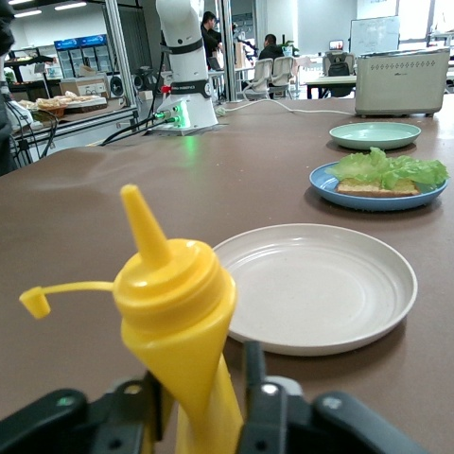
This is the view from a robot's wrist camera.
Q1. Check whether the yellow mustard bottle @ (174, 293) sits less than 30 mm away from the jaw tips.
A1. Nope.

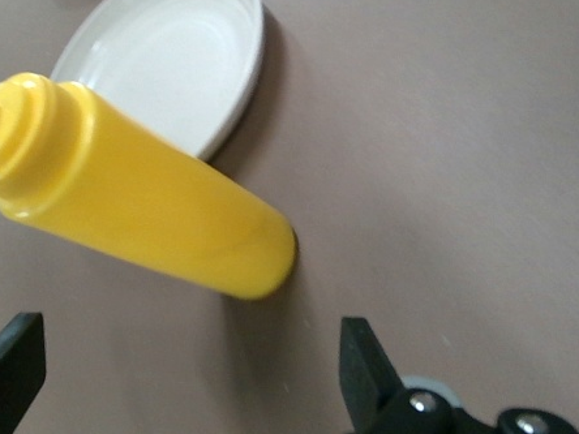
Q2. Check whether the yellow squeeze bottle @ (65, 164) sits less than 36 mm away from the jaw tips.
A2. Nope.

